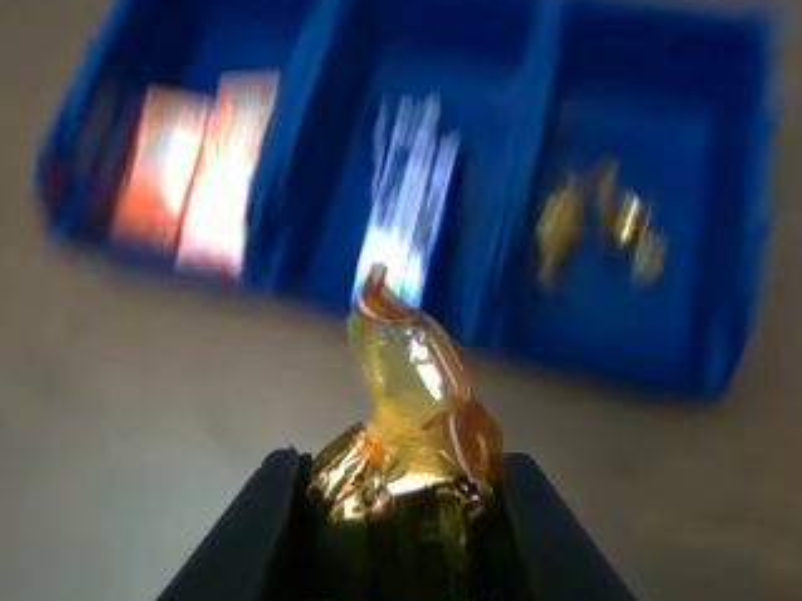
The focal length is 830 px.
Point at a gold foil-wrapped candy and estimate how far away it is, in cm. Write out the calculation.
Position in the image: (408, 471)
Edges: (325, 450), (500, 470)
Apparent span = √((500 − 325)² + (470 − 450)²) = 176 px
Real span ≈ 1.9 cm
Distance = focal length × real span ÷ apparent span = 830 × 1.9 ÷ 176 = 9.0 cm
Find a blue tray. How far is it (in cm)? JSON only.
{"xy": [403, 21], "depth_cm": 42.2}
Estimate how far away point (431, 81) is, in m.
0.45
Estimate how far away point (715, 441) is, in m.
0.36
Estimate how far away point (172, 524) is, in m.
0.35
